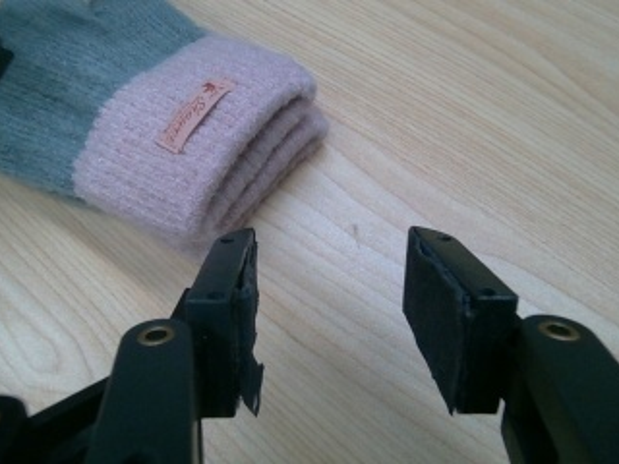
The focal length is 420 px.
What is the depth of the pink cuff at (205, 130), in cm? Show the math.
Physical size ≈ 7.8 cm
Endpoints: (121, 217), (279, 55)
Size in the image = √((279 - 121)² + (217 - 55)²) = 226 px
Distance from the camera = focal length × physical size / size in the image = 420 × 7.8 / 226 = 14.5 cm
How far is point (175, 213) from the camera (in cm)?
12.6
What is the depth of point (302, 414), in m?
0.137
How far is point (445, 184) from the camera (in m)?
0.173
